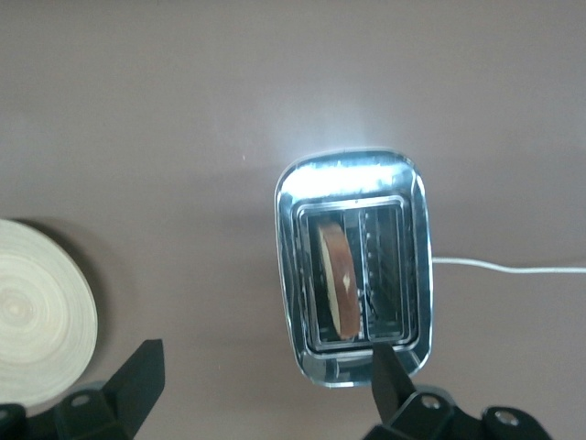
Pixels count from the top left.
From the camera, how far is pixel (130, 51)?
approximately 516 millimetres
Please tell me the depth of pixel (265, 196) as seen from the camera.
approximately 539 millimetres
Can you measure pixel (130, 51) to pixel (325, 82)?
approximately 290 millimetres
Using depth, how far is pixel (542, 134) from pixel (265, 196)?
approximately 419 millimetres
